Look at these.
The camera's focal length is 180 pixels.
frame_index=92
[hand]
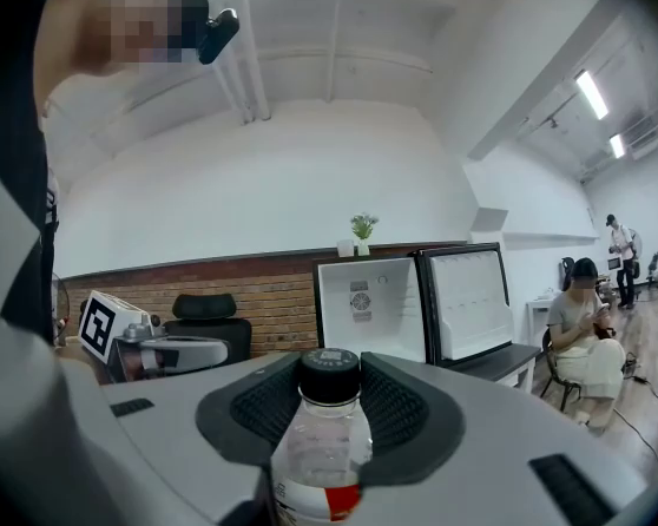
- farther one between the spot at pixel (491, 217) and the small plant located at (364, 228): The spot at pixel (491, 217)
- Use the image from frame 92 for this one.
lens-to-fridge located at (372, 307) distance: 83cm
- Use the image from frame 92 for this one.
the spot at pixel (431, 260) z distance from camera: 61cm
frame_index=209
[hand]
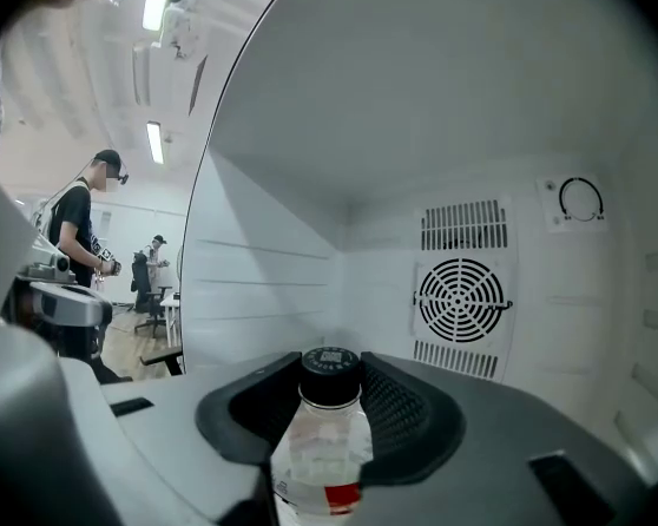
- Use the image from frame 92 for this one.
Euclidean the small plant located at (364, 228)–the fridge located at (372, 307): 40cm
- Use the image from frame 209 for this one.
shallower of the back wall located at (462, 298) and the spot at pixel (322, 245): The back wall located at (462, 298)
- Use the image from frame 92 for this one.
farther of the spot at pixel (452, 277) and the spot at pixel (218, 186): The spot at pixel (218, 186)
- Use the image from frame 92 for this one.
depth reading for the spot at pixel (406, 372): 7cm
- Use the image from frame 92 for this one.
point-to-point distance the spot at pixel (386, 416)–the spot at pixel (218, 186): 165cm
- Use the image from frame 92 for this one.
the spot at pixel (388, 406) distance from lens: 7cm
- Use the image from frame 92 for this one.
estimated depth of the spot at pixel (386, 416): 6cm
